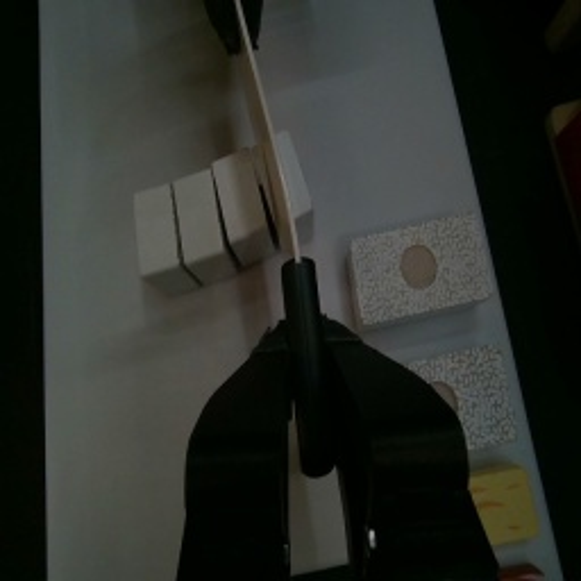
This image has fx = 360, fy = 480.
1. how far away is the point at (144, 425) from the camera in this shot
The point at (144, 425) sits about 20.6 cm away.
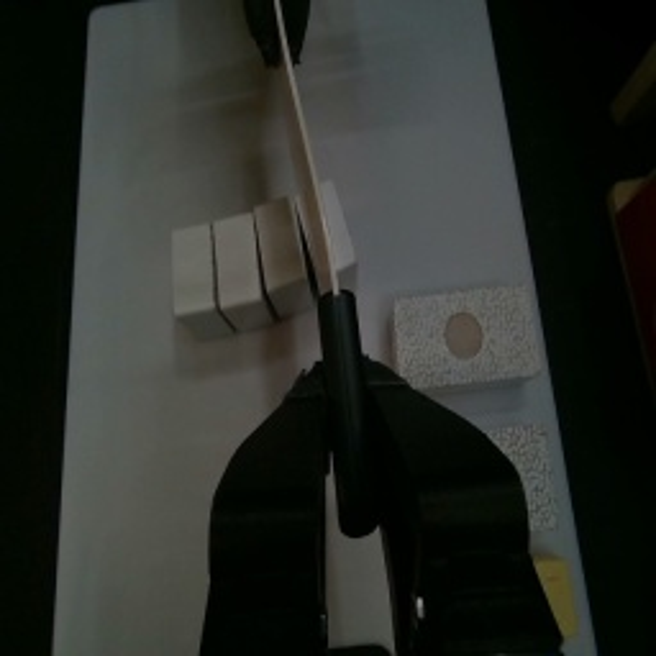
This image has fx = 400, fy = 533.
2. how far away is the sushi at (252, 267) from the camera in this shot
The sushi at (252, 267) sits about 20.1 cm away.
